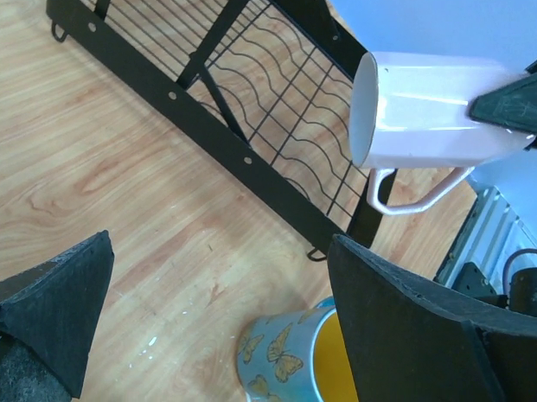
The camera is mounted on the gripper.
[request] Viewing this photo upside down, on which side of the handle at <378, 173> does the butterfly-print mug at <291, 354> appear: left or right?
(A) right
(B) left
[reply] (A) right
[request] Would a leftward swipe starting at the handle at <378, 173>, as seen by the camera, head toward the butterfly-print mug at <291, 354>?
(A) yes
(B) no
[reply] (A) yes
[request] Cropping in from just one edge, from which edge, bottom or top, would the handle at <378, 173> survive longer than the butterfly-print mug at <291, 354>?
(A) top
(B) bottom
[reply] (B) bottom
